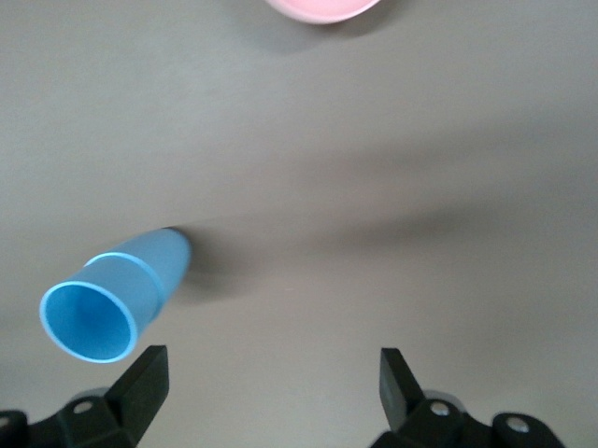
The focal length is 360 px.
how far away is the point at (391,78) from the camera in this shot
Answer in m. Answer: 0.354
Distance from camera to the point at (555,154): does it exceed 0.2 m? Write 1 for yes and 0 for no. Answer: 1
In this picture, how far from the camera is the point at (262,99)? Answer in m. Answer: 0.368
distance from camera to the point at (116,132)? Answer in m. Answer: 0.389
